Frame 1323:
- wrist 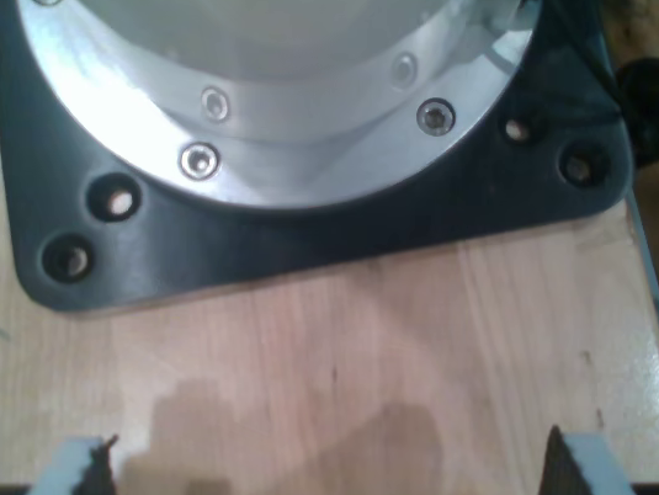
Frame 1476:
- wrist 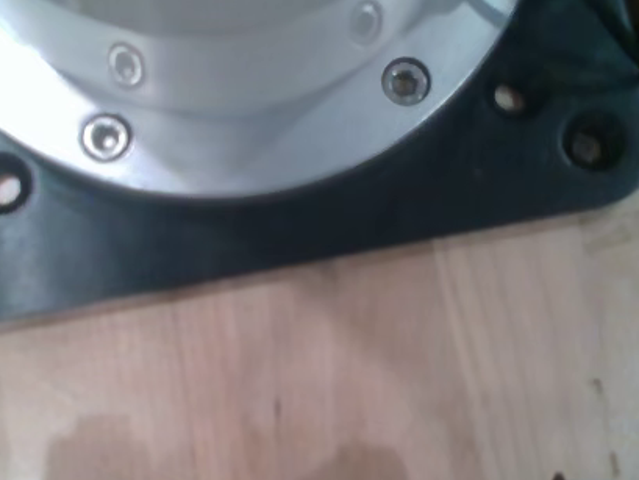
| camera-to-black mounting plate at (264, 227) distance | 7 in |
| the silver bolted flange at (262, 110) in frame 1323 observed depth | 6 in |
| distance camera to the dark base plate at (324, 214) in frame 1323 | 7 in |
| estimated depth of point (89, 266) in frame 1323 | 7 in |
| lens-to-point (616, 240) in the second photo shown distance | 7 in |
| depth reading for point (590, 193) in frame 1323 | 7 in |
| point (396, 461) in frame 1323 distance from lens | 7 in |
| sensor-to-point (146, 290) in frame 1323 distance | 7 in |
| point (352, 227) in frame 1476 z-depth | 7 in |
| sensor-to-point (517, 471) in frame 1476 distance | 7 in |
